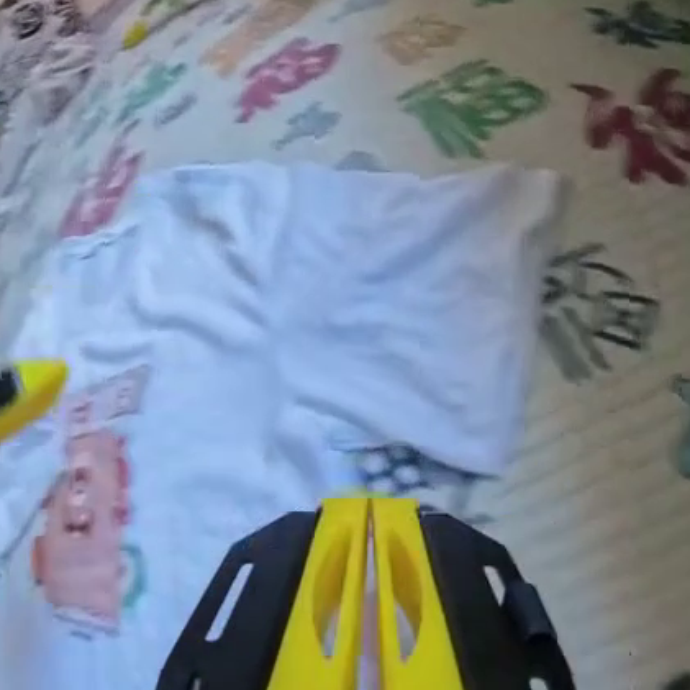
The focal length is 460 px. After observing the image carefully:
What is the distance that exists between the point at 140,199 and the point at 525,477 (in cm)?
49.9

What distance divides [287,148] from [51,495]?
40.1 centimetres

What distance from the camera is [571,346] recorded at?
227 mm

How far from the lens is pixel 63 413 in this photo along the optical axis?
442mm

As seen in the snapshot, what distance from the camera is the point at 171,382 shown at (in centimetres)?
35.7

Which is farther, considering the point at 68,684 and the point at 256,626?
the point at 68,684

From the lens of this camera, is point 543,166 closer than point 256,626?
No

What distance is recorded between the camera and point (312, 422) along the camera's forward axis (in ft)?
0.905

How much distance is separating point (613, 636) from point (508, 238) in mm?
223

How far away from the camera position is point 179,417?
1.111 feet

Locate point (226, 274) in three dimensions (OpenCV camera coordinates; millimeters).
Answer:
(-92, -58, 370)

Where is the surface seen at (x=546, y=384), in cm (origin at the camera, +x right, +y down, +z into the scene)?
(10.2, 1.6, 22.4)

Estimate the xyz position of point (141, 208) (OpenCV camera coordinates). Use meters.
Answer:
(-0.220, -0.161, 0.496)

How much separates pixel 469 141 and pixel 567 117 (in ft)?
0.232

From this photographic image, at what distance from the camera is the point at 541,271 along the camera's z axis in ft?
0.829

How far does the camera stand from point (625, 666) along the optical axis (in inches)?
5.78

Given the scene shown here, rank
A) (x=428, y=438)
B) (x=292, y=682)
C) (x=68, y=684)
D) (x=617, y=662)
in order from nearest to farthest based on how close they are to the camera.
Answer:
1. (x=292, y=682)
2. (x=617, y=662)
3. (x=428, y=438)
4. (x=68, y=684)

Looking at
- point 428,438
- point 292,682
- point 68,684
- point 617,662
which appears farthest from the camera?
point 68,684

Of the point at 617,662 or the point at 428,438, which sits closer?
the point at 617,662

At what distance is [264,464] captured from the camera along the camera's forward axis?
0.925 feet

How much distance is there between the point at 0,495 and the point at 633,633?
2.202 ft

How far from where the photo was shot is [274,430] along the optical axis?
288mm

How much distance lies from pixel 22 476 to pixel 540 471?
54.5 centimetres
